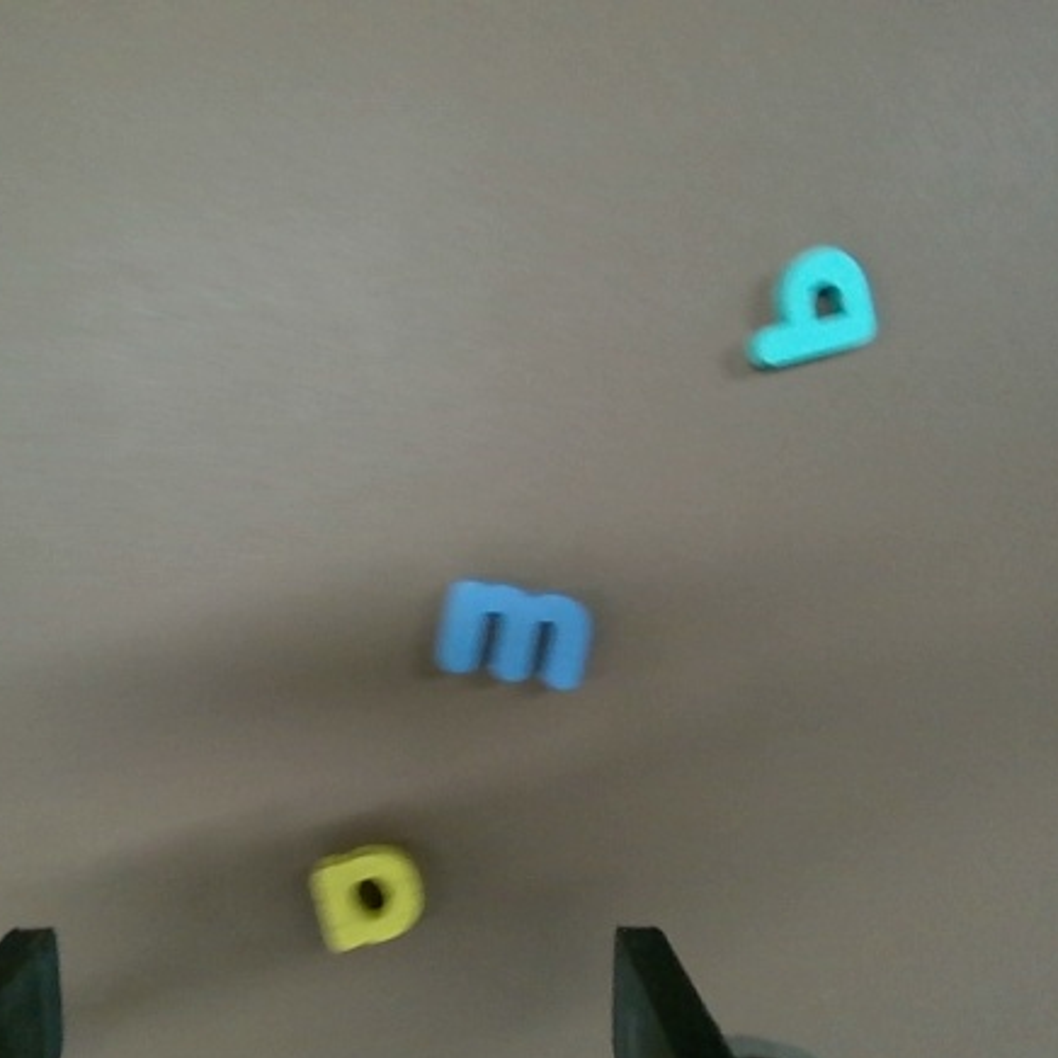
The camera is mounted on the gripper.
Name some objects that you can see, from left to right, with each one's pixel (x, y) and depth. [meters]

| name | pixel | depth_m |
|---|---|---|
| yellow letter d | [362, 896] | 0.248 |
| blue letter m | [522, 634] | 0.238 |
| small blue letter | [799, 333] | 0.237 |

